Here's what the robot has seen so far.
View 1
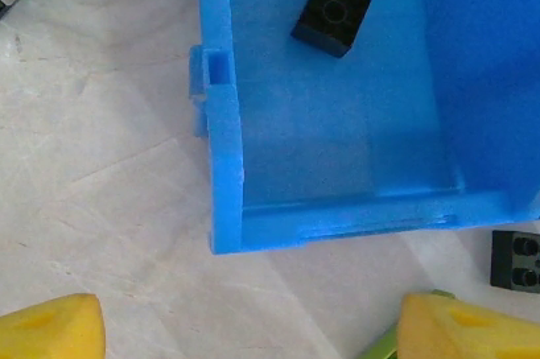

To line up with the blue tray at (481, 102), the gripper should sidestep right.
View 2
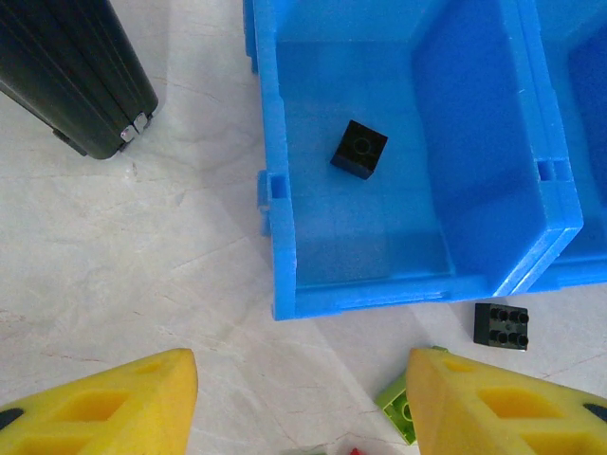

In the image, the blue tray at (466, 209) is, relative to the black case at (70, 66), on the right.
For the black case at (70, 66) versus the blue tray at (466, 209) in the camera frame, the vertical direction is up.
